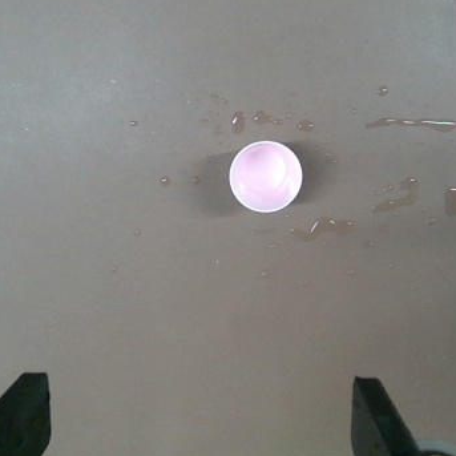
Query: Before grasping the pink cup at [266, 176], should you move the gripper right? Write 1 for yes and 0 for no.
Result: 1
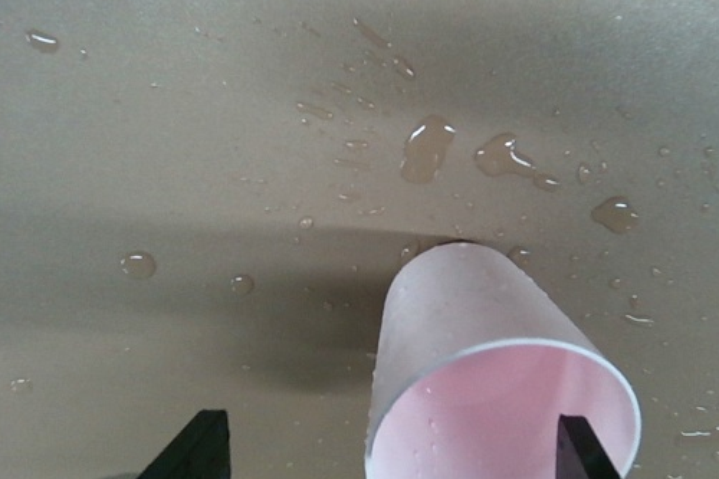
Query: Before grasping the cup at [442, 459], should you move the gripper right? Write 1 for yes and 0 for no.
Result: 1
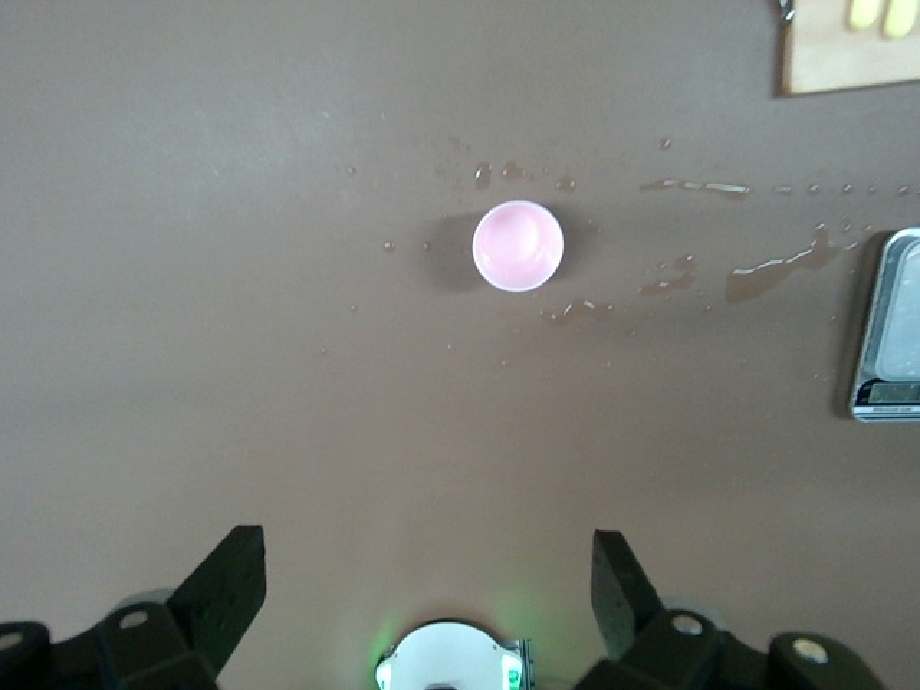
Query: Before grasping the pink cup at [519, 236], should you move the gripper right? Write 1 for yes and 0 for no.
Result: 1
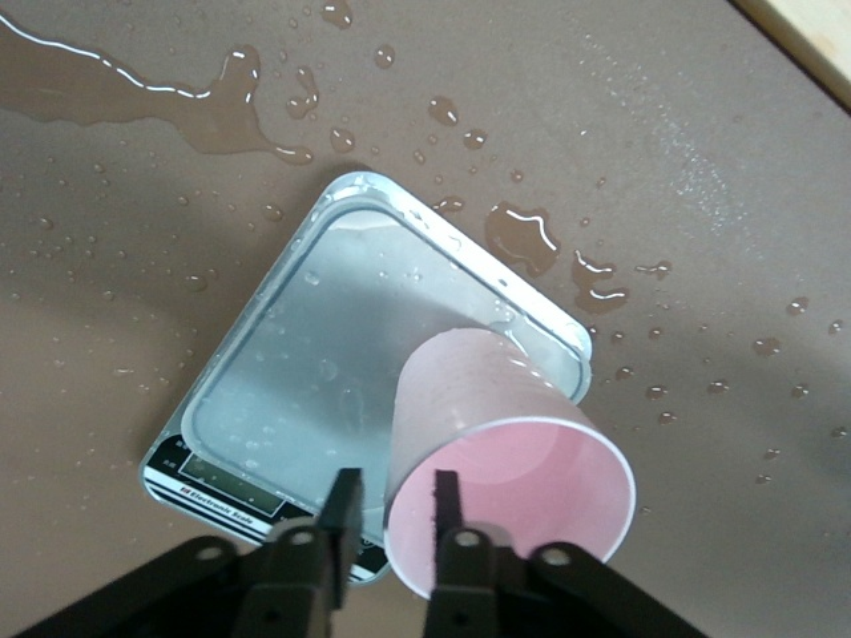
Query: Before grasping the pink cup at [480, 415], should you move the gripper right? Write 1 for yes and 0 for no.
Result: 1
